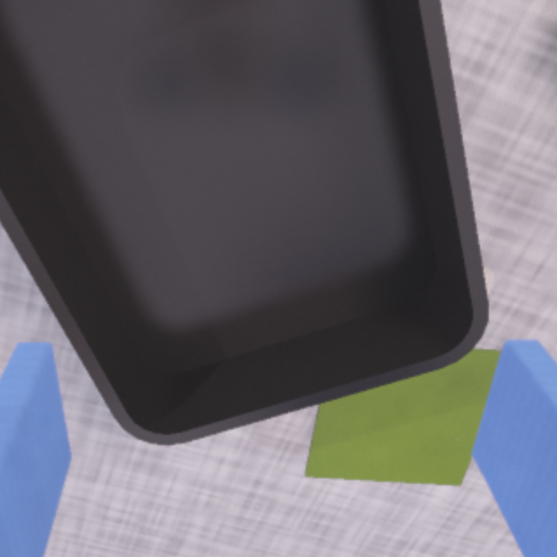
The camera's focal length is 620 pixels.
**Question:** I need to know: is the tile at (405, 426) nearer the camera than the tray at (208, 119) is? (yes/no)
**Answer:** No

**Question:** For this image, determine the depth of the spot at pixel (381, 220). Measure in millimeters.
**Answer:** 257 mm

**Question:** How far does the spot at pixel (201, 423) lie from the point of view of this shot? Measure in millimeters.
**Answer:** 243 mm

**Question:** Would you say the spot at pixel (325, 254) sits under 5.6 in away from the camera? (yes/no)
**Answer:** No

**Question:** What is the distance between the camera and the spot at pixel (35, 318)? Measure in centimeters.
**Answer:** 26.6 cm

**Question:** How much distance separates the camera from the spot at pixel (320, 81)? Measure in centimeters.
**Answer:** 23.2 cm

